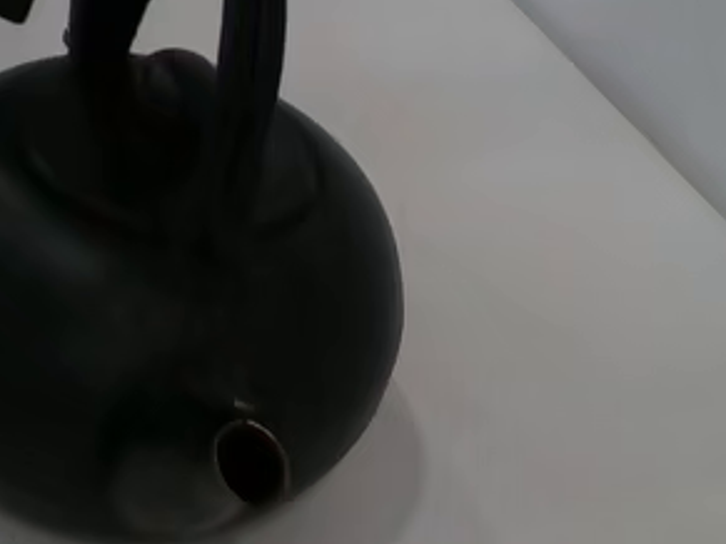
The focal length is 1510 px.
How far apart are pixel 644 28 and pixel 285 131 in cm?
26.7

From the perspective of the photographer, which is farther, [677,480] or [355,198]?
[677,480]

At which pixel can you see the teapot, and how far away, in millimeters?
(130,308), 307 millimeters

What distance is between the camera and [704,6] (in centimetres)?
54.7

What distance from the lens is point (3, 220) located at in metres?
0.315

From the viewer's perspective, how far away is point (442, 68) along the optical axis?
580mm

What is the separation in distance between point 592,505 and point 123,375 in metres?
0.156

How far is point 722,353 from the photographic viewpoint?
48.0cm

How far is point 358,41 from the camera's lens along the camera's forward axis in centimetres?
58.1

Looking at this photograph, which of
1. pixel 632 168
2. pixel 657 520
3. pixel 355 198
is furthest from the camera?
pixel 632 168

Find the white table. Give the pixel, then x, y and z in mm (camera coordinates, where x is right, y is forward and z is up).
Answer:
(652, 532), at (75, 407, -68)

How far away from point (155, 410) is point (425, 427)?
128 mm

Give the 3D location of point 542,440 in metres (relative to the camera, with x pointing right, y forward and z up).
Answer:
(0.049, 0.424, -0.046)

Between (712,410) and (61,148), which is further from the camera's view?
(712,410)

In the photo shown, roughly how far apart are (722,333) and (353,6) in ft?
0.677

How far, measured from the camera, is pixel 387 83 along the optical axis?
0.560 meters

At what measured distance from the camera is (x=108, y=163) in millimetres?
316

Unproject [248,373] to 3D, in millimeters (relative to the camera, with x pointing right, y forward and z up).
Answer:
(-24, 312, -21)

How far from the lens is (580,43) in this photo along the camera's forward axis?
2.007 feet
